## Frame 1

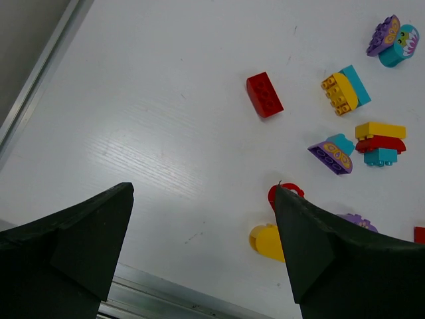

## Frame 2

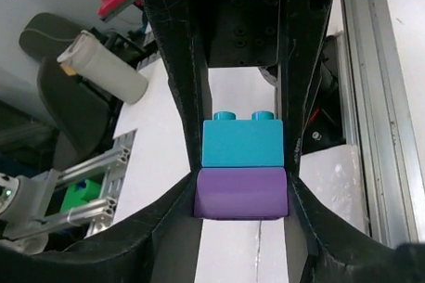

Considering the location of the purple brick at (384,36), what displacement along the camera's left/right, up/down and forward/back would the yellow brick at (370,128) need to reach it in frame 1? 4.0 cm to the right, then 15.4 cm up, then 2.9 cm forward.
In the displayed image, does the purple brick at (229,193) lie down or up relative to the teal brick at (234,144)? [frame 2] Down.
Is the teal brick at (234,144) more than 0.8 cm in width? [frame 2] Yes.
